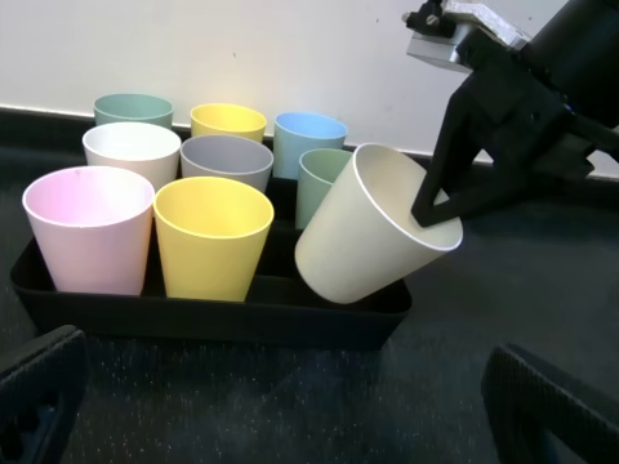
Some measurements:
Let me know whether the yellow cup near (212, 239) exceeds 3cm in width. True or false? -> True
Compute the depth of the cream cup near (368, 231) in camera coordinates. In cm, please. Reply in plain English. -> The image puts the cream cup near (368, 231) at a depth of 22cm.
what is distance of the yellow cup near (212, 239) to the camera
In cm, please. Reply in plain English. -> The estimated depth of the yellow cup near (212, 239) from the camera is 23cm.
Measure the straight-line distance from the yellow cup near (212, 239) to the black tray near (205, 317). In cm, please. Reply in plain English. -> The straight-line distance between the yellow cup near (212, 239) and the black tray near (205, 317) is 6cm.
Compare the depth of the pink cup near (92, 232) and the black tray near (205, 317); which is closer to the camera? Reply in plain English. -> Between the pink cup near (92, 232) and the black tray near (205, 317), the one that comes first in depth is the pink cup.
